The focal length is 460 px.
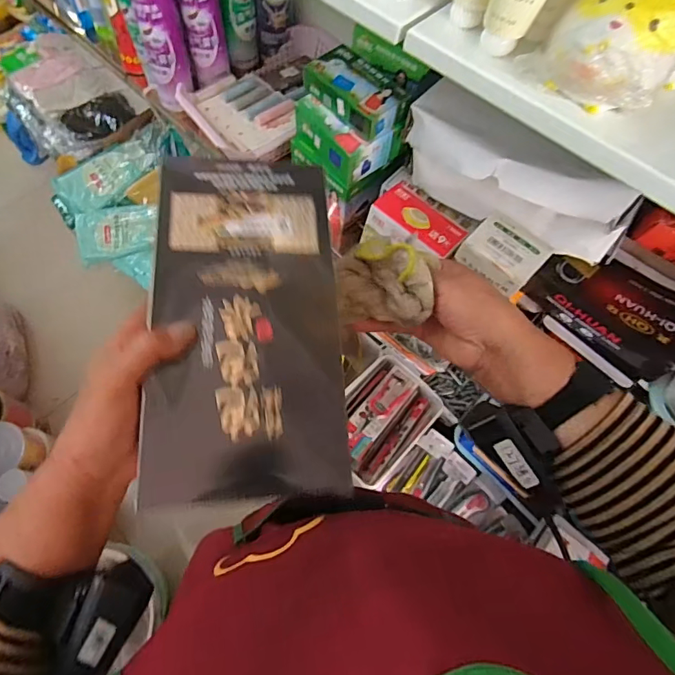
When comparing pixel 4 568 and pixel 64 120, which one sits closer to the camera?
pixel 4 568

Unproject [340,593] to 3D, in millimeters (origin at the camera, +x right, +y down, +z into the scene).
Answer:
(0, 126, 246)

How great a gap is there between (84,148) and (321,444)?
1.25 m

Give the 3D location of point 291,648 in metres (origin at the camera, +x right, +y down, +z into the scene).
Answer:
(-0.023, 0.142, 0.228)

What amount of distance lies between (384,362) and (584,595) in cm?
89.6

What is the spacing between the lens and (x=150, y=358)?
27.9 cm

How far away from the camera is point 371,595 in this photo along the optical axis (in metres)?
0.23

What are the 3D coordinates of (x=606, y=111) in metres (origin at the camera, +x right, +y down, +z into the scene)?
(0.197, -0.169, 0.345)

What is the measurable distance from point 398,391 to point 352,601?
0.90 meters

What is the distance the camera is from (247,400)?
297 mm

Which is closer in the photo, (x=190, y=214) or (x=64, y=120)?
(x=190, y=214)

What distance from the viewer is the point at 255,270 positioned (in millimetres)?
322

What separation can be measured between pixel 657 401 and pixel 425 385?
586mm

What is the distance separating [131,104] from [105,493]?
4.555 ft

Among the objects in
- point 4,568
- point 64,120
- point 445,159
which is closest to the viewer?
point 4,568

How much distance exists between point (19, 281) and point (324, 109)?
1.67m

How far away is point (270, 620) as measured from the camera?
24.9cm

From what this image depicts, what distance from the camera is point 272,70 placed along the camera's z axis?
79.9 cm

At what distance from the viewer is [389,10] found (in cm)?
37.9

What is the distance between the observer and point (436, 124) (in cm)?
53.5

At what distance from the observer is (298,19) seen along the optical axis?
0.80 metres

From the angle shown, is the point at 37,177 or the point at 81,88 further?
the point at 37,177

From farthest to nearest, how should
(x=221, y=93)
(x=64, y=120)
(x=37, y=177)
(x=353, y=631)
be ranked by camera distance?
(x=37, y=177)
(x=64, y=120)
(x=221, y=93)
(x=353, y=631)
